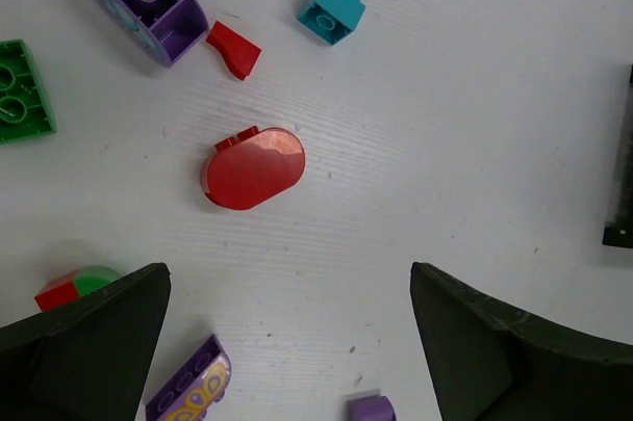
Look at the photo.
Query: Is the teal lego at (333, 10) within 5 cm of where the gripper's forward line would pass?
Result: Yes
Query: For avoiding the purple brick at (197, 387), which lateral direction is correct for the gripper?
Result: Right
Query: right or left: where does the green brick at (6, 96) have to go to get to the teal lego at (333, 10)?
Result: Right
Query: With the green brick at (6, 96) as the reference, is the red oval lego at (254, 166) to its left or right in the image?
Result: Right
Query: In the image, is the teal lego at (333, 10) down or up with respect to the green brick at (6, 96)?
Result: Up
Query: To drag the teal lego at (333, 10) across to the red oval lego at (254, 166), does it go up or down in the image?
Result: Down
